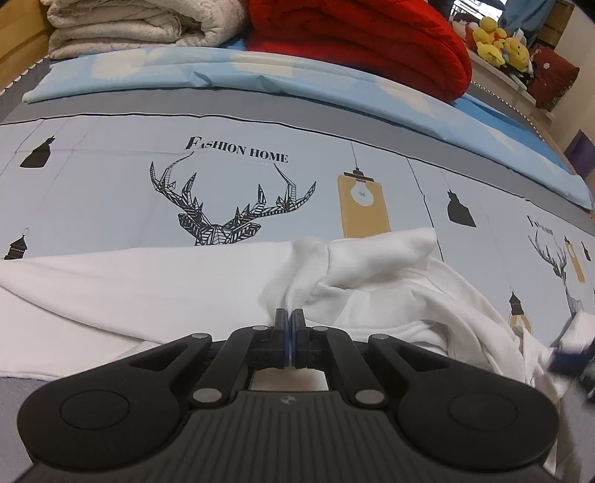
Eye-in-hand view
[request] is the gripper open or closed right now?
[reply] the gripper is closed, with its two fingers together.
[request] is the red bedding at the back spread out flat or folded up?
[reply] folded up
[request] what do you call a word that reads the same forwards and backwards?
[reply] it's called a palindrome, like 'level'.
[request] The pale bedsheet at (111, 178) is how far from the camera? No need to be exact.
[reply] 0.26 m
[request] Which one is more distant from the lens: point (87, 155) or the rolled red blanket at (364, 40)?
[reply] The rolled red blanket at (364, 40)
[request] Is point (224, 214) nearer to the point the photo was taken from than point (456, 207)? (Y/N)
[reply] Y
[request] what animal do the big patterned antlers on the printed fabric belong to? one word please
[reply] deer
